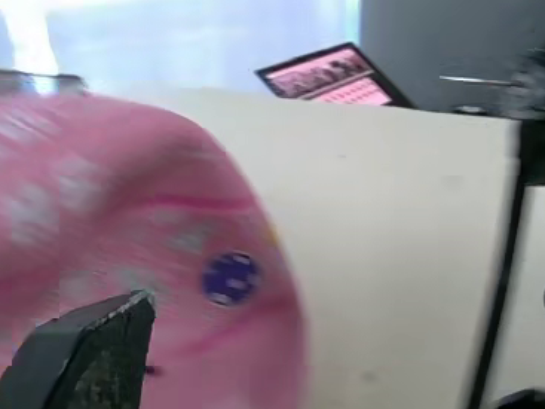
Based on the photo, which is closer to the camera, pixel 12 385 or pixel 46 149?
pixel 12 385

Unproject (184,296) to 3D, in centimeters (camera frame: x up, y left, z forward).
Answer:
(-3.2, 3.0, 20.4)

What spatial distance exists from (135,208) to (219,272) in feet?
0.129

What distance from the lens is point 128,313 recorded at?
88 mm

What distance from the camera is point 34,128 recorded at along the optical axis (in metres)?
0.163

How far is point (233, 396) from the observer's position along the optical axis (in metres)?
0.189

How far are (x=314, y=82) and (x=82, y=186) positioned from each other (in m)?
0.890

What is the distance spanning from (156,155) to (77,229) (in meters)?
0.040

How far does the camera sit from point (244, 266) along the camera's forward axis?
0.713 feet

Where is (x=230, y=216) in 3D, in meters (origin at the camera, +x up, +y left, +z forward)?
(-0.004, 0.015, 0.216)

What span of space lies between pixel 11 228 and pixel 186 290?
0.238ft

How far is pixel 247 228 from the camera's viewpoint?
21.9cm

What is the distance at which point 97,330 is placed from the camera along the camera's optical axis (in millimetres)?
76

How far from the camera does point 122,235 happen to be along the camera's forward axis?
18.8cm

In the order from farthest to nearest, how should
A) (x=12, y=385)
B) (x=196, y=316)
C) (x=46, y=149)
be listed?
(x=196, y=316) > (x=46, y=149) > (x=12, y=385)

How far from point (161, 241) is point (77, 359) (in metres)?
0.133

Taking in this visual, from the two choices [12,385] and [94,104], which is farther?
[94,104]

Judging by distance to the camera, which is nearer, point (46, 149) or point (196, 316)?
point (46, 149)

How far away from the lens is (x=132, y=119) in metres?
0.196

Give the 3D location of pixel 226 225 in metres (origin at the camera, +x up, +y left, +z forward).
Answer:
(-0.008, 0.016, 0.215)

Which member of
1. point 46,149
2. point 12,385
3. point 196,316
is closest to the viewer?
point 12,385

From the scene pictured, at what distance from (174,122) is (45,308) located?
80mm

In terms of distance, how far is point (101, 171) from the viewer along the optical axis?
180 mm
